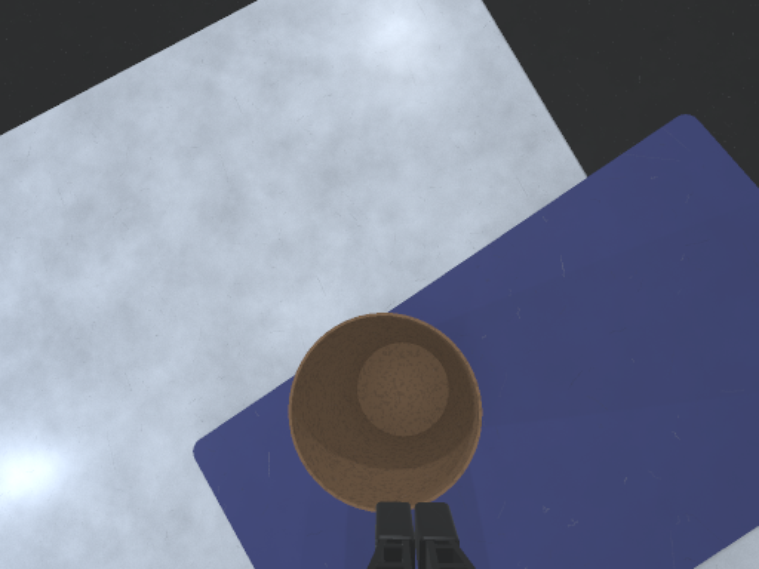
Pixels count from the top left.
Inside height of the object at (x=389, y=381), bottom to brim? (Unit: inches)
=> 5
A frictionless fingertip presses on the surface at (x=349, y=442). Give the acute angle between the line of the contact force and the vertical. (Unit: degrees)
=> 85
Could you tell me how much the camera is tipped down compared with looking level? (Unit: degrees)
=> 80
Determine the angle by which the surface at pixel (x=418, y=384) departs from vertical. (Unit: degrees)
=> 90
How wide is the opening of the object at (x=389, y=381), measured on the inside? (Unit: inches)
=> 3
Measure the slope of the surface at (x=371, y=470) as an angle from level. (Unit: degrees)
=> 86
